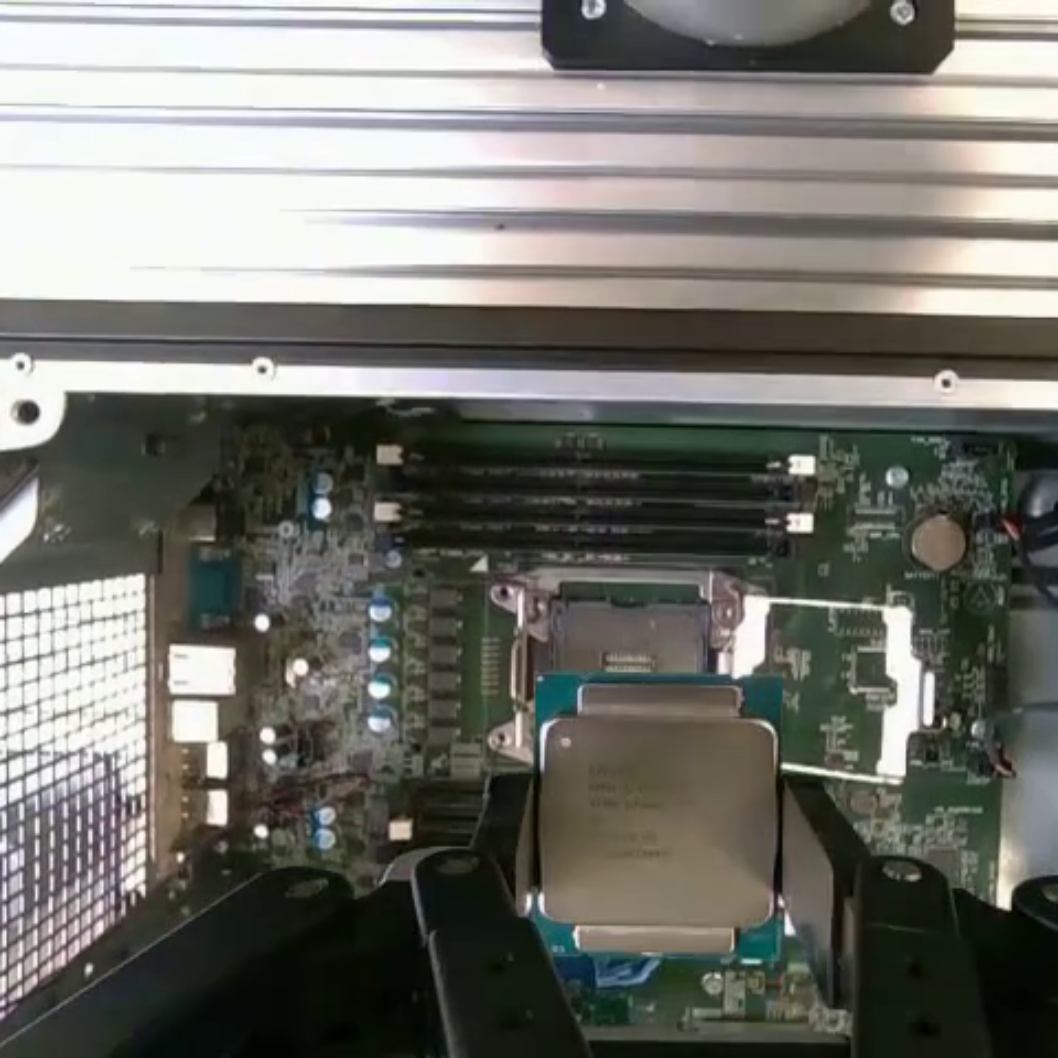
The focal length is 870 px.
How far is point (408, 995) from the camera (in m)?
0.107
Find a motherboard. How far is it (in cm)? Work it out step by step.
Pixel: (404, 567)
Edges: (241, 643), (1003, 671)
Size in the image = √((1003 − 241)² + (671 − 643)²) = 763 px
Actual size ≈ 28.4 cm
Depth = focal length × actual size ÷ size in the image = 870 × 28.4 ÷ 763 = 32.4 cm
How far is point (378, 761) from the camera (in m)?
0.330
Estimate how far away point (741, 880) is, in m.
0.157
